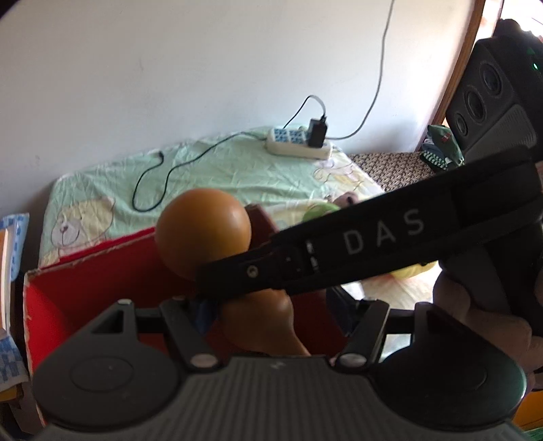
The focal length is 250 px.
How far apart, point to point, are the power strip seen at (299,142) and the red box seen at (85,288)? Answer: 56.5 cm
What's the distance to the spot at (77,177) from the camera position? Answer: 45.6 cm
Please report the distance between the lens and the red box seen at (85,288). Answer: 22.6 cm
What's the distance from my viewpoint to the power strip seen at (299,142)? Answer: 62.3 cm
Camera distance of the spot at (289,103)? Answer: 70.3 cm
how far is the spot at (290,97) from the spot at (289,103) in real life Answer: 2.2 cm
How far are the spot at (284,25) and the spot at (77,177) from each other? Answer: 64.4 cm
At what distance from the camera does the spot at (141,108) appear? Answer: 48.2 cm
